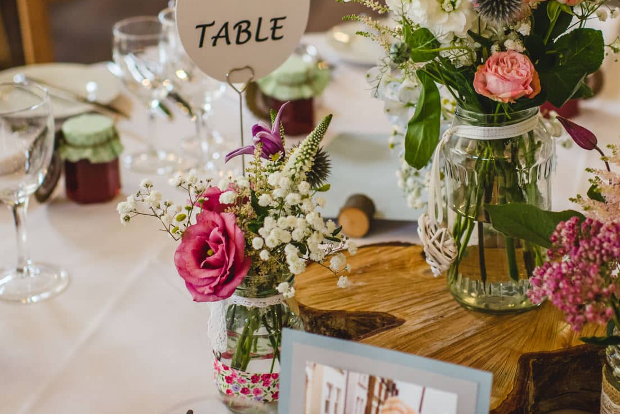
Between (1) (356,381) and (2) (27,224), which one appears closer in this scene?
(1) (356,381)

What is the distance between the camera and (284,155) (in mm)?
914

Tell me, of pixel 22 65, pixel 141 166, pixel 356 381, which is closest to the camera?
pixel 356 381

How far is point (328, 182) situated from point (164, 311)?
26 cm

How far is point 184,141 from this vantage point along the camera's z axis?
1.43 m

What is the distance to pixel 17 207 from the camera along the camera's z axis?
1155mm

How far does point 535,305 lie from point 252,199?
27 centimetres

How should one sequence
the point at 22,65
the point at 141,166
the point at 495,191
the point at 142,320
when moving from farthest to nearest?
1. the point at 22,65
2. the point at 141,166
3. the point at 142,320
4. the point at 495,191

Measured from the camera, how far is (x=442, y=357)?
0.90 metres

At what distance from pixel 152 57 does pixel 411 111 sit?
44cm

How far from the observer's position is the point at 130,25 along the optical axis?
1.33m

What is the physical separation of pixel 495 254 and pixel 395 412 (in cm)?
22

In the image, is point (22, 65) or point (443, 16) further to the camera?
point (22, 65)

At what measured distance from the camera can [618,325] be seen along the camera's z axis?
2.61ft

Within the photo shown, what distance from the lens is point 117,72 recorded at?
55.0 inches

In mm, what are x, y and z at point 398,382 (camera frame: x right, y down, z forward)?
(64, 125, 766)

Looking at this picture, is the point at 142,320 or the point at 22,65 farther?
the point at 22,65

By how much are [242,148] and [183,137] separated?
0.55 meters

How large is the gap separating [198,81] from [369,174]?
0.24m

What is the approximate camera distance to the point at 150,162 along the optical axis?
4.58 ft

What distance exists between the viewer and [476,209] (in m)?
0.92

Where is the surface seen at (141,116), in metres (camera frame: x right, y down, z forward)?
(-0.24, -0.13, 1.52)

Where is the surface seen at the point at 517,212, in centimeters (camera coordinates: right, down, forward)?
(16, 0, 82)
